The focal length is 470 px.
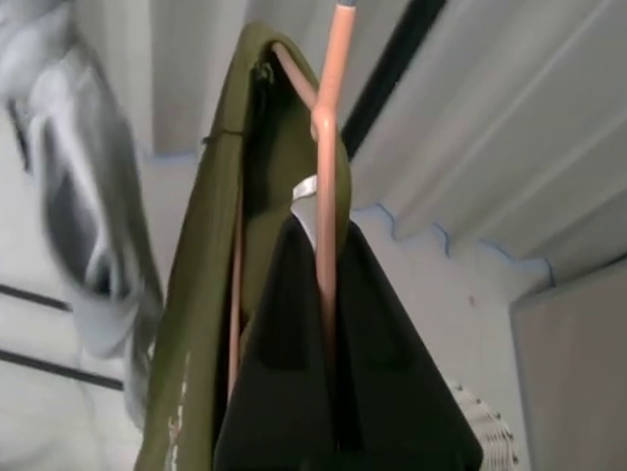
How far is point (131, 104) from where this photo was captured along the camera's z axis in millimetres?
1244

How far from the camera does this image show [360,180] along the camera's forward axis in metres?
1.410

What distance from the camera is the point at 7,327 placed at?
103.5cm

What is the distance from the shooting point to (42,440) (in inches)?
37.45

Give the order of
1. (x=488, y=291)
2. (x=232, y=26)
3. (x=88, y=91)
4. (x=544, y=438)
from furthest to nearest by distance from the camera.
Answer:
(x=488, y=291)
(x=544, y=438)
(x=232, y=26)
(x=88, y=91)

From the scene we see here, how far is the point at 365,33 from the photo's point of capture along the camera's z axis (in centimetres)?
99.5

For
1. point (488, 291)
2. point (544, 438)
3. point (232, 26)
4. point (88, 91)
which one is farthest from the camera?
point (488, 291)

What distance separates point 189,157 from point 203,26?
0.472 meters

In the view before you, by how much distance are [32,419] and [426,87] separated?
1.149 meters

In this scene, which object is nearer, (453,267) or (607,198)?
(607,198)

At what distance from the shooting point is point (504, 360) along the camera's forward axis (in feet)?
4.701

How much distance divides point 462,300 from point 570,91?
69.1cm

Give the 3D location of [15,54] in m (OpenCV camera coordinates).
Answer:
(-0.135, -0.082, 0.200)

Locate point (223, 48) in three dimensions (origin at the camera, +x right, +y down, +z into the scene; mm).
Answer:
(-207, -431, 1062)

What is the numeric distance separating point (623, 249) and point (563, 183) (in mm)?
315

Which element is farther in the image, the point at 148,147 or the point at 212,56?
the point at 148,147

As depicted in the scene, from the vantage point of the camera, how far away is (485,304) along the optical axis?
59.72 inches

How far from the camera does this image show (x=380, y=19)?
0.960 m

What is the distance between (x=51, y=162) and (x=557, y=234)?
1541 millimetres

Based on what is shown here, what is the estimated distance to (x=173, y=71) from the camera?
44.08 inches

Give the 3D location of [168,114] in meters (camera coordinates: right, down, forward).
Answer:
(-0.393, -0.329, 1.245)

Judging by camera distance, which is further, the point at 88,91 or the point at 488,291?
the point at 488,291

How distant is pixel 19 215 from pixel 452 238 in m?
1.289
